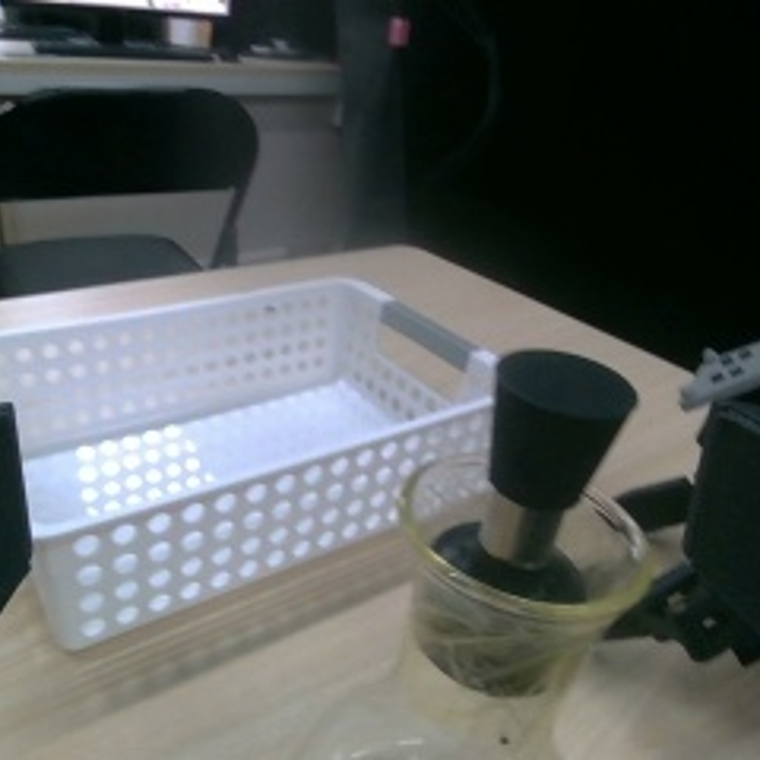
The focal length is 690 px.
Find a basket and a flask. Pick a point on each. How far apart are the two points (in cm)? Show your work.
Basket: at (229, 429), depth ≈ 42.9 cm
Flask: at (527, 549), depth ≈ 14.5 cm
Difference in the image plane ≈ 8.8 cm
Depth difference = 42.9 − 14.5 = 28.4 cm
Total distance = √(difference in the image plane² + depth difference²) = √(8.8² + 28.4²) = 29.7 cm
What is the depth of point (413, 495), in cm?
15.7
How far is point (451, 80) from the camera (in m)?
1.52
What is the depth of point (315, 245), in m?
2.13
